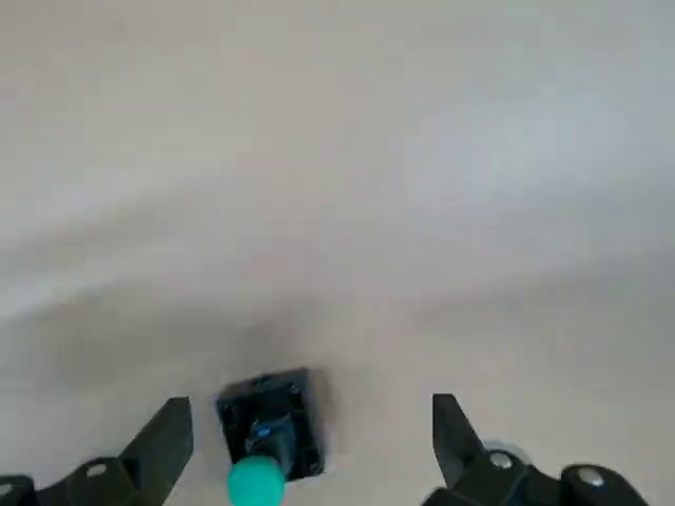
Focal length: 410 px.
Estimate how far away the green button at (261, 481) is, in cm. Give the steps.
Physical span ≈ 3.9 cm
Opposite edges: (227, 481), (284, 481)
Apparent span = 284 − 227 = 57 px
Depth = focal length × physical span / apparent span = 410 × 3.9 / 57 = 28.1 cm
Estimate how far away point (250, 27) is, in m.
0.338
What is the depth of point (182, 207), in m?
0.347
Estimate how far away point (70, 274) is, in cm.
35.6
